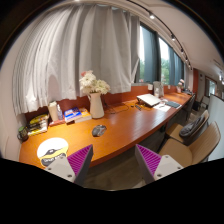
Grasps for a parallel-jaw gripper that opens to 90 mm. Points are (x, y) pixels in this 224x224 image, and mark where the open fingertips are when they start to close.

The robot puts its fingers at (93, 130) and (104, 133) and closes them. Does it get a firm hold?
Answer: Yes

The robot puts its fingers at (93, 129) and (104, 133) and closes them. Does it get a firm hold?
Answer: Yes

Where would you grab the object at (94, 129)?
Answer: [[91, 132], [102, 135]]

